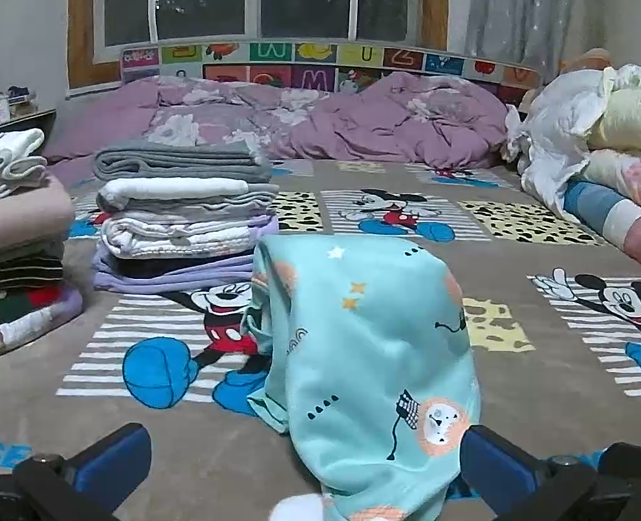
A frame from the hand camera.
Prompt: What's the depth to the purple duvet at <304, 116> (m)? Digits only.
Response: 1.580

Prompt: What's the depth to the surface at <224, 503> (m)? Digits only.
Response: 0.312

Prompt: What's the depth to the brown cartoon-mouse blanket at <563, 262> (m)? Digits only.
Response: 0.806

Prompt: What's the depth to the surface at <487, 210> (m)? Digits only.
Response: 1.090

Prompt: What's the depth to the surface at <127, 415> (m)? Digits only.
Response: 0.392

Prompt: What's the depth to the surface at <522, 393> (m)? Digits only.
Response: 0.451

